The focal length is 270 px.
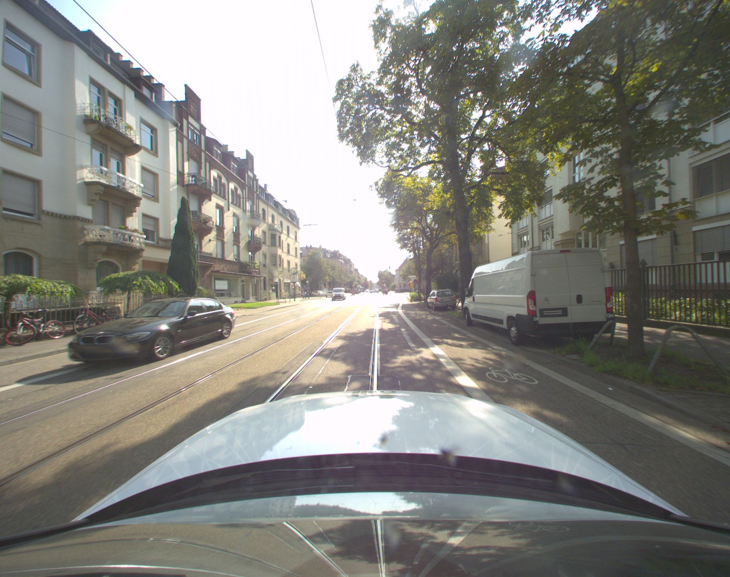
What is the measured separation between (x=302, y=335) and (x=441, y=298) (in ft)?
41.3

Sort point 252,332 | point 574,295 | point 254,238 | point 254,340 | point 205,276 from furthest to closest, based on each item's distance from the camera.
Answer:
point 254,238 > point 205,276 > point 252,332 > point 254,340 > point 574,295

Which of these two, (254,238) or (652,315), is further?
(254,238)

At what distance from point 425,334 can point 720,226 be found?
14.1 m

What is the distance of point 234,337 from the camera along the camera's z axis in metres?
9.36

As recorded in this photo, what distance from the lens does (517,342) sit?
7.43m

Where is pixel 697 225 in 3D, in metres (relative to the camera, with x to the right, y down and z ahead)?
(15.04, -2.77, 12.55)

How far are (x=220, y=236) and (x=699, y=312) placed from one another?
114 feet

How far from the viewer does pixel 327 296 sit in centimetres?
6465

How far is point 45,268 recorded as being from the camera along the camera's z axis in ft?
46.7

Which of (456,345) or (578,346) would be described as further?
(456,345)

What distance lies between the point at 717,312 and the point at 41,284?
21.8 meters

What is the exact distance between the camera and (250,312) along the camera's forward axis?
72.9 ft

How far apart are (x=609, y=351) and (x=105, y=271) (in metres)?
25.0

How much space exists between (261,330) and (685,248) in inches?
783

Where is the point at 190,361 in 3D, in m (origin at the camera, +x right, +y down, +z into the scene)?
(-4.07, 1.66, 6.19)

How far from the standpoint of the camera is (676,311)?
8531mm

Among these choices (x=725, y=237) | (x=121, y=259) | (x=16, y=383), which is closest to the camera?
(x=16, y=383)

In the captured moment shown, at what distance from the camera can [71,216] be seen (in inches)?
602

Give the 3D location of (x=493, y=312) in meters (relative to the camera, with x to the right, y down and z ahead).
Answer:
(4.00, 0.82, 8.84)

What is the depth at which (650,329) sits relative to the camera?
8240mm

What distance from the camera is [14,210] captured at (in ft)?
43.1

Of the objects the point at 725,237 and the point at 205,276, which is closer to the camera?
the point at 725,237
